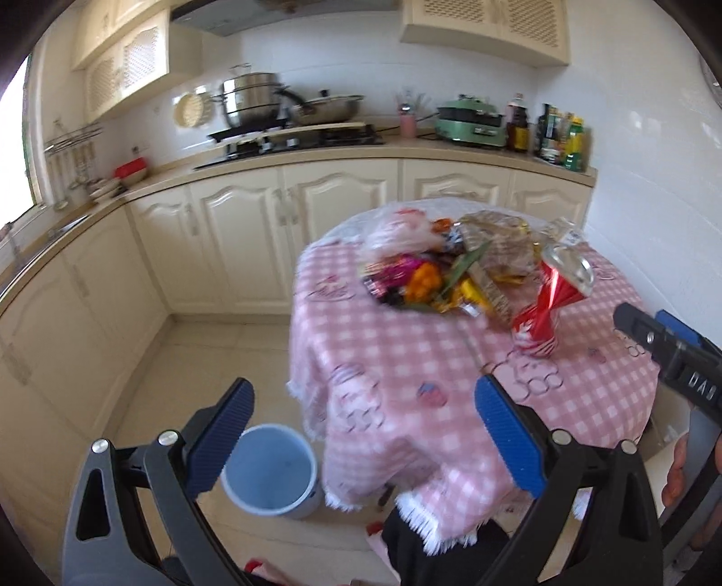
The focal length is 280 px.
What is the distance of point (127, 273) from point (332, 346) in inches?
49.79

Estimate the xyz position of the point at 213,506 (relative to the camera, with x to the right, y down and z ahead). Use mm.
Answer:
(-483, 663, 617)

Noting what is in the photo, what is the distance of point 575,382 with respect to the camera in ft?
0.660

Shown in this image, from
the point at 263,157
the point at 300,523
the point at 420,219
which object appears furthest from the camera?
the point at 263,157

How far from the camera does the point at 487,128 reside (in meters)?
0.803

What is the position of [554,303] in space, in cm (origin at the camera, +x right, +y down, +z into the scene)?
(14.6, 0.1, 17.6)

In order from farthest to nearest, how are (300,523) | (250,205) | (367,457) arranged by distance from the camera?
(250,205) → (300,523) → (367,457)

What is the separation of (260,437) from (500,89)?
1.801 metres

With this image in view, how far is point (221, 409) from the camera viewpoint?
8.6cm

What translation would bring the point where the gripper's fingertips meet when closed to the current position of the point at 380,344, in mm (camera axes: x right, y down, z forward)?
(16, 5, 129)

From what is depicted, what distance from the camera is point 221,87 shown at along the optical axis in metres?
0.797

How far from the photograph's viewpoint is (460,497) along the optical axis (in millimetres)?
200

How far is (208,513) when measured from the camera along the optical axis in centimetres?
59.3

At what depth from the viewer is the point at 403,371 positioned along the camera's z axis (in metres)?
0.234

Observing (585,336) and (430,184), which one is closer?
(585,336)

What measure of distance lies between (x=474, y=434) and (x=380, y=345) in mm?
119

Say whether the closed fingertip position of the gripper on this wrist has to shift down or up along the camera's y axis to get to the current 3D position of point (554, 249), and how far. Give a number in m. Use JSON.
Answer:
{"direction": "up", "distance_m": 0.078}

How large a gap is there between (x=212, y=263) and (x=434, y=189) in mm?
946

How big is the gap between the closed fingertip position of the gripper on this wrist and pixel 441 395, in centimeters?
11.2

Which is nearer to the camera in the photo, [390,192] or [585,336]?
[585,336]

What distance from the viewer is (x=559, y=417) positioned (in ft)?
0.583

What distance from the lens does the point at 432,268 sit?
0.285m

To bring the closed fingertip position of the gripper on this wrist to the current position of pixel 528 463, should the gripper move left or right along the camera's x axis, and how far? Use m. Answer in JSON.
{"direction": "right", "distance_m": 0.054}

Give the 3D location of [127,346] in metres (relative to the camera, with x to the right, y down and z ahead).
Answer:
(-1.080, 0.206, 0.922)

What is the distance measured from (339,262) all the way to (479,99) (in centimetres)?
133.5

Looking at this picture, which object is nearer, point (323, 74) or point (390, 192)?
point (390, 192)

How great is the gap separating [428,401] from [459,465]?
0.202ft
